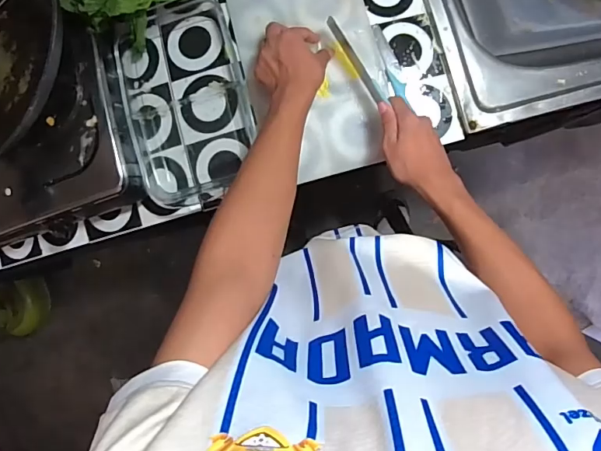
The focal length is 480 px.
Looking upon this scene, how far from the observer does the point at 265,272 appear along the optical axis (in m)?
0.429

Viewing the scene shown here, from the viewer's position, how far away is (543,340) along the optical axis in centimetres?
42.2

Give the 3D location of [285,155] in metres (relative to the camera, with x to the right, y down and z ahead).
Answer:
(-0.016, -0.074, 0.501)

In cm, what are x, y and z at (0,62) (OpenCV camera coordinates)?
(-42.2, -21.2, 54.0)

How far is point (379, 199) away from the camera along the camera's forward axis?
1.445 meters

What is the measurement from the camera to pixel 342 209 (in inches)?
56.58

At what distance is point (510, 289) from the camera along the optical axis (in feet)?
1.526

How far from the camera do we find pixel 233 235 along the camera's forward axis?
0.424 metres

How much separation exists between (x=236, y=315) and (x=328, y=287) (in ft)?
0.340

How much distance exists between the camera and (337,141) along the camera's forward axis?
68.4 cm

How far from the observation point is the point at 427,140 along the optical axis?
569 millimetres

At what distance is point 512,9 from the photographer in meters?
0.618

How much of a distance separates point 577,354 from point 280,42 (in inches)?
20.16

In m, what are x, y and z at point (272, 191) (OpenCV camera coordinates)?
(-0.027, -0.033, 0.467)
